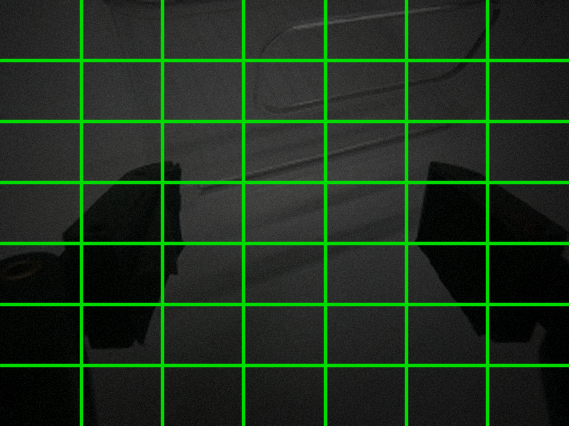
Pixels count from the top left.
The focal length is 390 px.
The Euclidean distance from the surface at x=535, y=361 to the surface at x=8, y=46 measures 26 cm.
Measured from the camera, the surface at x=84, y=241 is 7 cm away.
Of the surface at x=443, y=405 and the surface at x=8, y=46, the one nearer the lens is the surface at x=443, y=405.
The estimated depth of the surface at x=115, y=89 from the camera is 18 cm.
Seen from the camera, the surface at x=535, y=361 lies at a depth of 14 cm.
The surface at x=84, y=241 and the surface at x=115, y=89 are 13 cm apart.
